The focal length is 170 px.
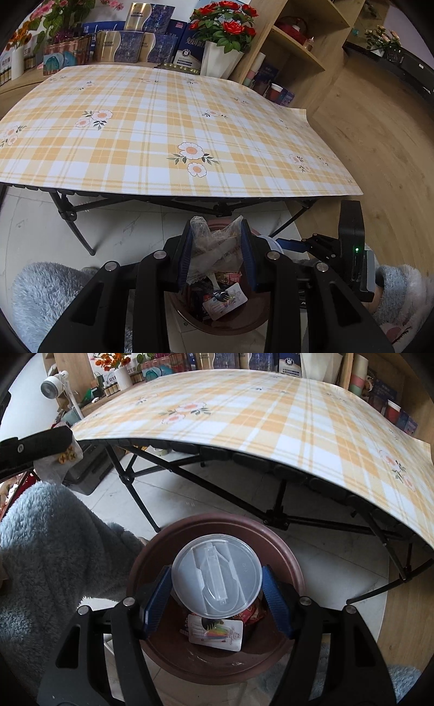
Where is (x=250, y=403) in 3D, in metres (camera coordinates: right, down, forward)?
(0.041, -0.152, 0.164)

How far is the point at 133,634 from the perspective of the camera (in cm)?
5.0

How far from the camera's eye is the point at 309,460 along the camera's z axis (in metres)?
0.102

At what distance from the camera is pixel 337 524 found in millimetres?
232

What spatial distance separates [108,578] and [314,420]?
15.58 inches

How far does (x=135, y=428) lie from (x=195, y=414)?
7.4 cm

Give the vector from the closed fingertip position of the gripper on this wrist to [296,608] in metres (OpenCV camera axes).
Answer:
(0.038, 0.004, -0.060)

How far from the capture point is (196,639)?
28.1 centimetres

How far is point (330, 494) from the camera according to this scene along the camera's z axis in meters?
0.098

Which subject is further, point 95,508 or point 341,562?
point 95,508

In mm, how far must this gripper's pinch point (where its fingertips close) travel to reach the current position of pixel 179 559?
33

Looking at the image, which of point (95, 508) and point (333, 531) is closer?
point (333, 531)

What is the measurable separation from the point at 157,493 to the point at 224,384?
0.628 metres

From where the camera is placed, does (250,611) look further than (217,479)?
No

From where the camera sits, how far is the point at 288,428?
0.127 metres

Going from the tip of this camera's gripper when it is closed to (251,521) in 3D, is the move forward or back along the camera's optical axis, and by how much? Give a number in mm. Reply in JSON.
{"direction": "forward", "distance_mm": 135}

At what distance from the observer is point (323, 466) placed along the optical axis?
0.323 feet

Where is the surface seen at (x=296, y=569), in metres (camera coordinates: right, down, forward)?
(0.113, 0.060, 0.214)

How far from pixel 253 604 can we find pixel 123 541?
30.1 cm

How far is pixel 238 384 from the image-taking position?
23.5 centimetres

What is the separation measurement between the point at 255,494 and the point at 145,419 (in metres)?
0.606

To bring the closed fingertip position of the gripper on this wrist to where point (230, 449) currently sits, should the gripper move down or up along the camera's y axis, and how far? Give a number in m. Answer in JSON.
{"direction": "up", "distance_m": 0.093}

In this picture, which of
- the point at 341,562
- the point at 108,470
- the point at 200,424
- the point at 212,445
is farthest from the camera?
the point at 108,470

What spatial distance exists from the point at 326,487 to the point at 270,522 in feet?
0.649

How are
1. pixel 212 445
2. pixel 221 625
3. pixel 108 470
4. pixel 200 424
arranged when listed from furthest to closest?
1. pixel 108 470
2. pixel 221 625
3. pixel 200 424
4. pixel 212 445

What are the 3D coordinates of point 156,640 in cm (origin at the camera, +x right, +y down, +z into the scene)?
(-9.4, 17.7, 20.4)

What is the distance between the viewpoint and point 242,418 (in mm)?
140
